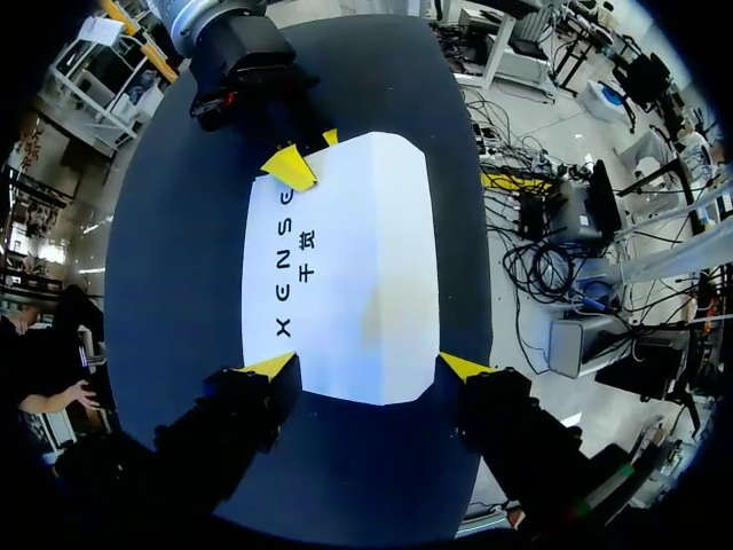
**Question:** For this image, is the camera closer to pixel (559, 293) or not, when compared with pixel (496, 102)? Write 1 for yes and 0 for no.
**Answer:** 1

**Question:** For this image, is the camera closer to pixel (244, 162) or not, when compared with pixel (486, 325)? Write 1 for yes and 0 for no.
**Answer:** 0

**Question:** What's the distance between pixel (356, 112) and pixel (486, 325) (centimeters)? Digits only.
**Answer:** 29.2

